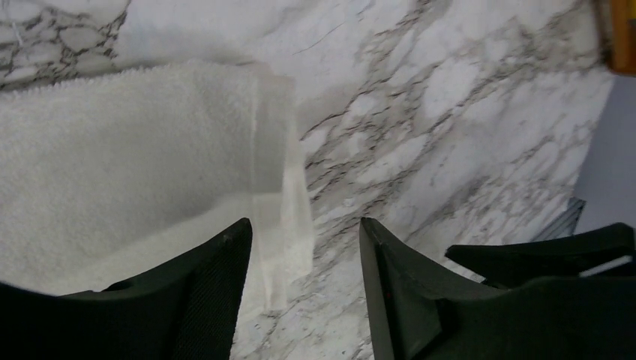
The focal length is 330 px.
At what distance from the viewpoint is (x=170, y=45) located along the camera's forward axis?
137mm

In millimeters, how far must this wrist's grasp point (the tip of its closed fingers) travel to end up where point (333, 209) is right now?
89

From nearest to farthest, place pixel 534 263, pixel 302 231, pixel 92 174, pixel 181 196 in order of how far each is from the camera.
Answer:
pixel 92 174 → pixel 181 196 → pixel 302 231 → pixel 534 263

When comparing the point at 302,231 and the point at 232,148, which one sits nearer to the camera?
the point at 232,148

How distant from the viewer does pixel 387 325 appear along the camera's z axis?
0.312 ft

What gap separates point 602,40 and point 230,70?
469 millimetres

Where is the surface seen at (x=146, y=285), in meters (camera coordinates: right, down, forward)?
(-0.040, 0.023, 0.073)

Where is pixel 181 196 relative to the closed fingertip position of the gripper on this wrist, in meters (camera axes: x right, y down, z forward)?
(-0.060, -0.012, 0.007)

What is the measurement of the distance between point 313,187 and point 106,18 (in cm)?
13.8

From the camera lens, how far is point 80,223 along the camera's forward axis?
0.135m

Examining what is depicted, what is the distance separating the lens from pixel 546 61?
1.088ft

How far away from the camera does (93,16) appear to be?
119mm

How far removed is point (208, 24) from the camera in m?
0.142

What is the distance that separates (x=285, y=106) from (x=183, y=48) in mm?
56

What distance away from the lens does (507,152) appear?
36.4 cm

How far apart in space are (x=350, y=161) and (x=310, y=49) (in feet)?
0.267

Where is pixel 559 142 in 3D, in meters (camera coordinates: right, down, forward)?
(0.332, -0.057, 0.447)

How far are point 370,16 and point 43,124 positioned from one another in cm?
16.6

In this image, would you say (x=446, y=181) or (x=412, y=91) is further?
(x=446, y=181)

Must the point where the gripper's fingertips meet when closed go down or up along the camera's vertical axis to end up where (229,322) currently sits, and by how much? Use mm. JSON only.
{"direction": "down", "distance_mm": 30}

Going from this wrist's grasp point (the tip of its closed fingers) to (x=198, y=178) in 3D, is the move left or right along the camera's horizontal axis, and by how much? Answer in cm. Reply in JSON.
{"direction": "left", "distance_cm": 5.2}

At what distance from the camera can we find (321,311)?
0.925 ft

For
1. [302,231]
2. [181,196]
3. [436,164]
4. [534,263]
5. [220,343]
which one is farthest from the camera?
[436,164]

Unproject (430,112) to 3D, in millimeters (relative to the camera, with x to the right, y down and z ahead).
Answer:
(87, -56, 256)

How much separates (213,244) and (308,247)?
0.422ft

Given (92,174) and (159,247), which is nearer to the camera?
(92,174)

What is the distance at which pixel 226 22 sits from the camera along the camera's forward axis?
146 mm
